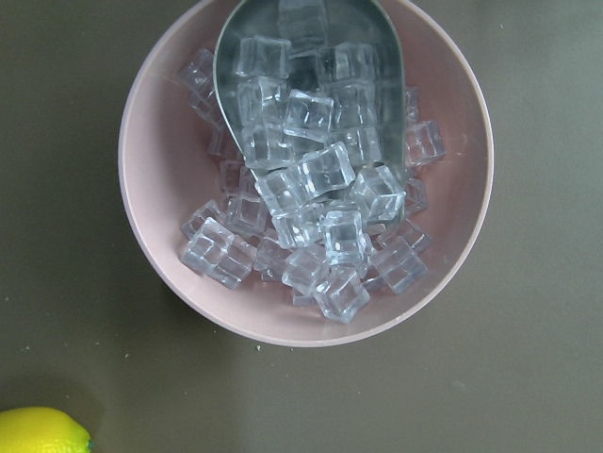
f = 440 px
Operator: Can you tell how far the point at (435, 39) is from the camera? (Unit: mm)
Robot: That's 238 millimetres.
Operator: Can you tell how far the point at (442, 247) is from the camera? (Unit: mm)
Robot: That's 258 millimetres.
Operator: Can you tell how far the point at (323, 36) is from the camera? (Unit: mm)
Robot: That's 238 millimetres.
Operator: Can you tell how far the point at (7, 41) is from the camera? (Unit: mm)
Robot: That's 320 millimetres.
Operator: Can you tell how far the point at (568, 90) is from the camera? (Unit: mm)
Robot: That's 335 millimetres.
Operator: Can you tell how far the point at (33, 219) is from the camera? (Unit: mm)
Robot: That's 324 millimetres.
